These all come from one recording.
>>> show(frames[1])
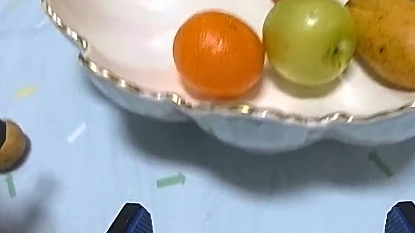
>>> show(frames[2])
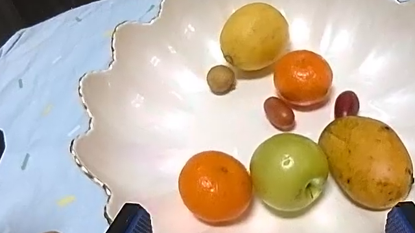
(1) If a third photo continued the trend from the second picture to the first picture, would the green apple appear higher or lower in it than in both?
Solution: higher
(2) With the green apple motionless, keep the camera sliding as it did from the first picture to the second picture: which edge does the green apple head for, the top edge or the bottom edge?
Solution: the bottom edge
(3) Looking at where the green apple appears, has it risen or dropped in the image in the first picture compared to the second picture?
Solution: risen
